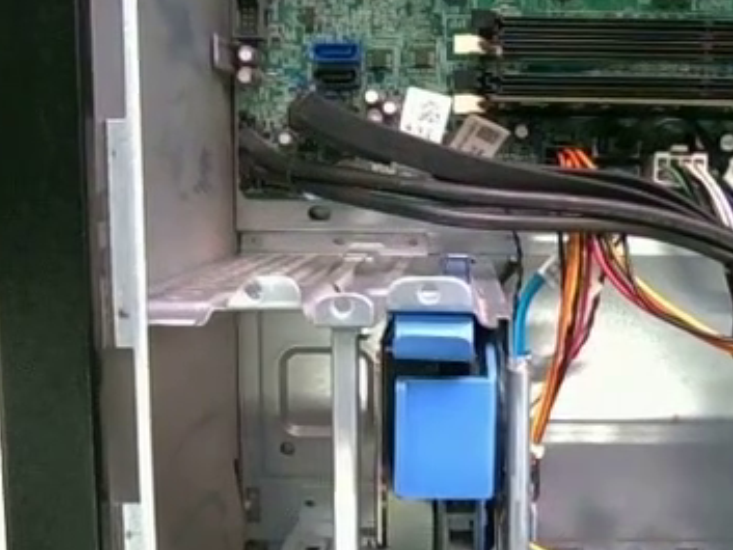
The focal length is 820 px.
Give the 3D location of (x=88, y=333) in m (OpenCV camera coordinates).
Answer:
(-0.052, 0.011, 0.162)

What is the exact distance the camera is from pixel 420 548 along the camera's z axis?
181 mm

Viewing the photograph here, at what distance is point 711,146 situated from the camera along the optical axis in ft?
0.908

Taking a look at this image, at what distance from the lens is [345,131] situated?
0.799 ft

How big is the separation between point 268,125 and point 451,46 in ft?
0.240

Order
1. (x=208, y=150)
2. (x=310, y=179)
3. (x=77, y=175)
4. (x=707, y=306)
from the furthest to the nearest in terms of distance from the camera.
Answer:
(x=707, y=306) → (x=208, y=150) → (x=310, y=179) → (x=77, y=175)

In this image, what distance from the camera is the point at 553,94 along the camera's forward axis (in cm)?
28.9

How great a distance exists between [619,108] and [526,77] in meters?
0.036

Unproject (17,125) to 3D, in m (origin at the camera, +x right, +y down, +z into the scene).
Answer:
(-0.063, -0.027, 0.158)

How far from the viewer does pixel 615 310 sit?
0.320 meters

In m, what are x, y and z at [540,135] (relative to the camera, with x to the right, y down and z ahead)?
(0.064, -0.051, 0.295)

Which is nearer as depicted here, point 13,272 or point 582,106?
point 13,272

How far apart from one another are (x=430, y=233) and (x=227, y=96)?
0.298 ft

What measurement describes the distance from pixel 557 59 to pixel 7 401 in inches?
8.28

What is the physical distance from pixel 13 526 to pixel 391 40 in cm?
20.4

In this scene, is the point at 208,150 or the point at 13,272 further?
the point at 208,150

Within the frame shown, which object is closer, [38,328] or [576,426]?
[38,328]

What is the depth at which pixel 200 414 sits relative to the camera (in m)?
0.285

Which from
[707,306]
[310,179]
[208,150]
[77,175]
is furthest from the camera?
[707,306]

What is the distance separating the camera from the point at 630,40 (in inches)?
11.19

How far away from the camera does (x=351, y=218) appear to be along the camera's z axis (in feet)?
1.052

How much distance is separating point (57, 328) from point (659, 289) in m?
0.234

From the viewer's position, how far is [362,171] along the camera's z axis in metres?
0.244
